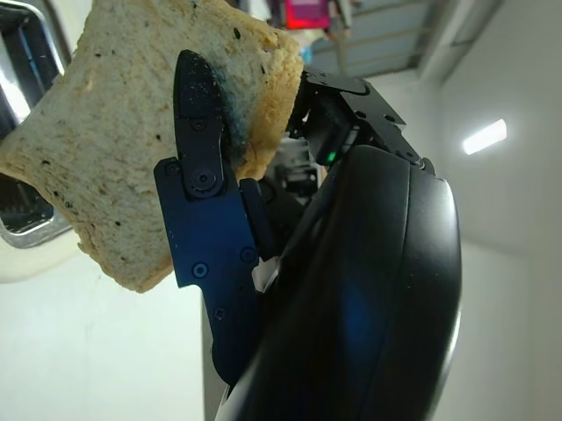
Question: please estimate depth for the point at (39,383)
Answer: About 11.5 inches

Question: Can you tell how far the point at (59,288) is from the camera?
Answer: About 12.7 inches

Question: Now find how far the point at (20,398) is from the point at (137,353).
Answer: About 6.9 inches

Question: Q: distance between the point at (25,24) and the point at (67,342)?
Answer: About 13.6 inches

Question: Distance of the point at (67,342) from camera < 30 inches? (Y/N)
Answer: Y

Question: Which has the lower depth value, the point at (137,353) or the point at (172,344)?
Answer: The point at (137,353)

